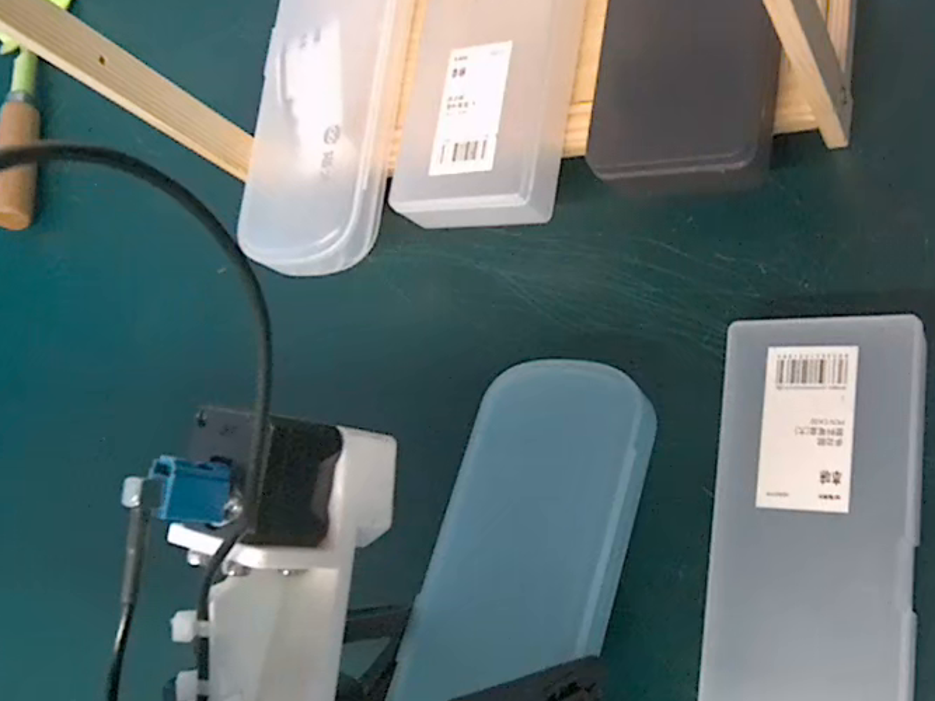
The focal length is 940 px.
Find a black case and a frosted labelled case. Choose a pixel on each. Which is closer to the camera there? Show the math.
Black case: pixel (687, 45), depth: about 36.9 cm
Frosted labelled case: pixel (809, 617), depth: about 32.4 cm
Depths: 32.4 < 36.9
Closer to the camera: frosted labelled case
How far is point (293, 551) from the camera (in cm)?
25.1
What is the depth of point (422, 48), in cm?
42.8
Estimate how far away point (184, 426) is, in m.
0.51
